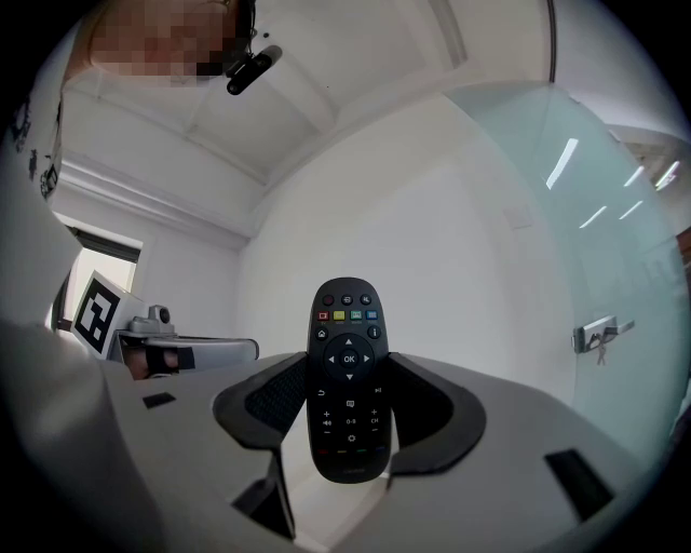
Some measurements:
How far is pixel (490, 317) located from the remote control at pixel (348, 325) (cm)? approx. 58.6cm
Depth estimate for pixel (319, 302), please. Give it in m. approx. 0.105m
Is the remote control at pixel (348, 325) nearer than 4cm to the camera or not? no
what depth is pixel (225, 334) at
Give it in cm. approx. 145.8cm
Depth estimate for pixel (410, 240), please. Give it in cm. approx. 64.6cm
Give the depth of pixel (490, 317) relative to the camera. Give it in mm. approx. 426mm
